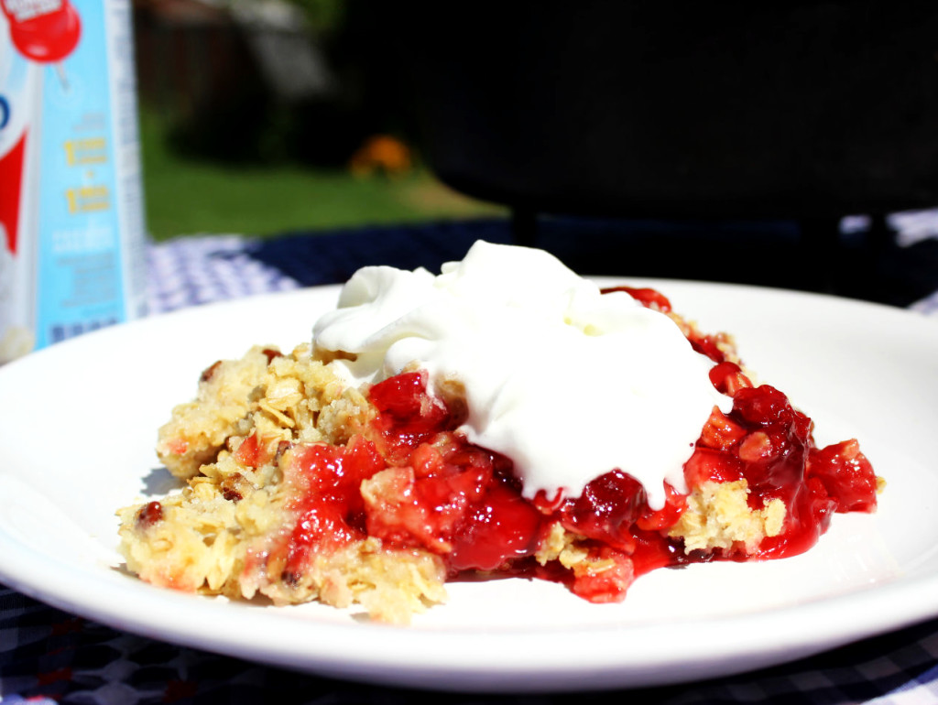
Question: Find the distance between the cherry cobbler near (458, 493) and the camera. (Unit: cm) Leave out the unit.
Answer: 27.4

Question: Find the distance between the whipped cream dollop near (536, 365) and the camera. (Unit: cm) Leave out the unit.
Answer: 28.4

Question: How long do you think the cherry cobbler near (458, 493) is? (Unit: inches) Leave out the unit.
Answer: 5.6

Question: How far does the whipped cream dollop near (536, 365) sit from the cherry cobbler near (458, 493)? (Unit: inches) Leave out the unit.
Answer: 1.2

